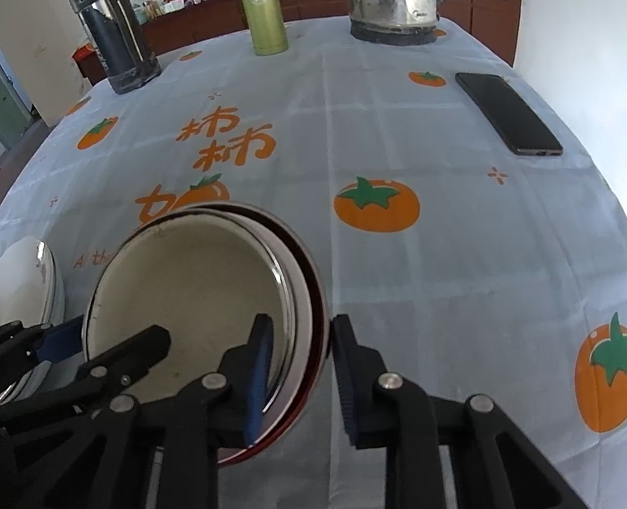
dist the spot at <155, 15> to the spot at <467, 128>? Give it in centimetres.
approx 263.8 cm
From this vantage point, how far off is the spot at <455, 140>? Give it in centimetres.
It's roughly 25.1 cm from the lens.
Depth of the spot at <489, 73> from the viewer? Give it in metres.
The spot at <489, 73> sits about 0.329 m away.
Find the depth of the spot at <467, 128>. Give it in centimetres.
Maybe 26.0 cm.
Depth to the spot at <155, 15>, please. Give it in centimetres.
That's 161.7 cm.
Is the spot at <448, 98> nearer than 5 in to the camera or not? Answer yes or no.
no
